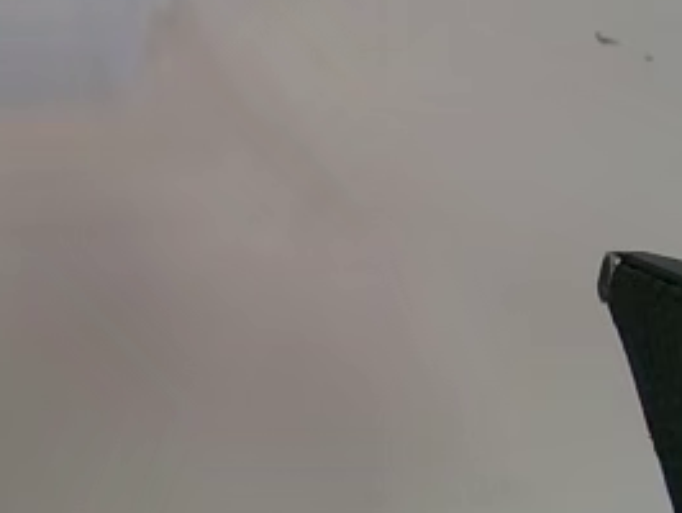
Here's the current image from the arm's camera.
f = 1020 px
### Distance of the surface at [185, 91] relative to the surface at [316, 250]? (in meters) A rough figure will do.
0.06 metres

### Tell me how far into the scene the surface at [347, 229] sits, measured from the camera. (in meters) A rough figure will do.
0.25 metres

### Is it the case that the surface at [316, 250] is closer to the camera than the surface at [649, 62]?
yes

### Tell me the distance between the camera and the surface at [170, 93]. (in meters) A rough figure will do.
0.26 metres

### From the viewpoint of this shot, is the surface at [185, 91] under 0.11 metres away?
no

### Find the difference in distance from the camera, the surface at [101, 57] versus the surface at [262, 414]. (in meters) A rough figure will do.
0.03 metres

